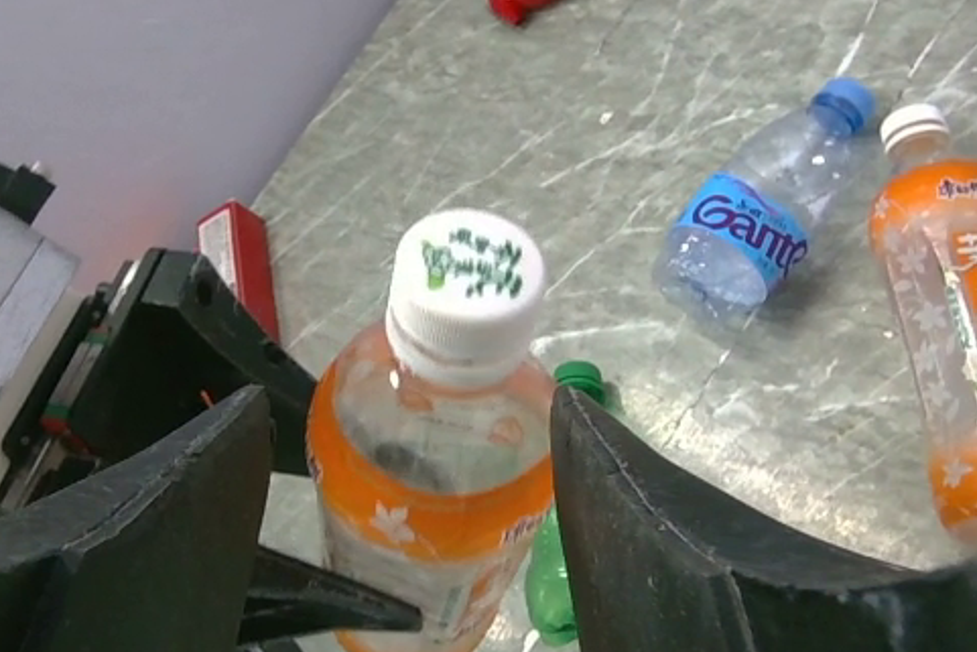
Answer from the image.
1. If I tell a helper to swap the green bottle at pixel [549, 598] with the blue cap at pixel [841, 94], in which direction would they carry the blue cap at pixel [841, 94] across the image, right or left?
left
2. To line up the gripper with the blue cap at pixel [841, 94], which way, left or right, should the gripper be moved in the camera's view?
right
